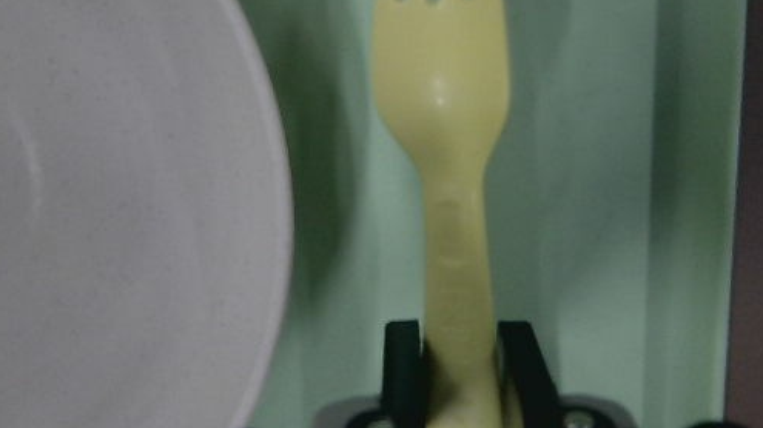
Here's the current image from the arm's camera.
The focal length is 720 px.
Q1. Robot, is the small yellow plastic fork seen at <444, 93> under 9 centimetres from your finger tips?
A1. Yep.

